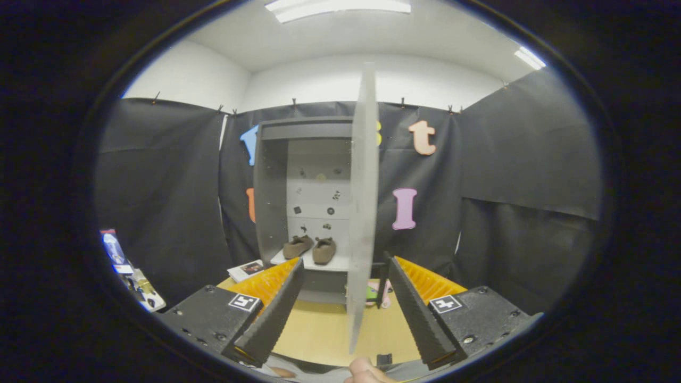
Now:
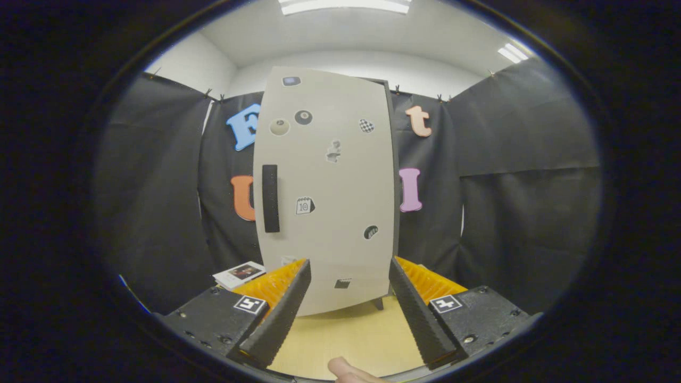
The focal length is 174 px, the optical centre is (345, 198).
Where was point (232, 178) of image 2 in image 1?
[247, 190]
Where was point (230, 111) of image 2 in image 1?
[242, 127]
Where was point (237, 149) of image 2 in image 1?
[250, 163]
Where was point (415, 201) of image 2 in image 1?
[408, 220]
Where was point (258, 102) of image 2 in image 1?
[266, 120]
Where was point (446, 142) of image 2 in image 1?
[451, 159]
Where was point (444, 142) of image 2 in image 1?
[449, 159]
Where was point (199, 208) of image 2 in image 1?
[220, 212]
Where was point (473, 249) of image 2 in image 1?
[463, 270]
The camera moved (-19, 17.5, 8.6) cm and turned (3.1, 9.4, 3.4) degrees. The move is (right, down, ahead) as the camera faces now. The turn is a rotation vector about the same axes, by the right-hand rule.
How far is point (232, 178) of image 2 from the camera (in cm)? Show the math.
In image 1: (247, 190)
Lens distortion: too large to triangulate
Estimated depth ≈ 91.5 cm
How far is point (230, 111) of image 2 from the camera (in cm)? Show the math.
In image 1: (242, 127)
Lens distortion: too large to triangulate
Estimated depth ≈ 87.6 cm
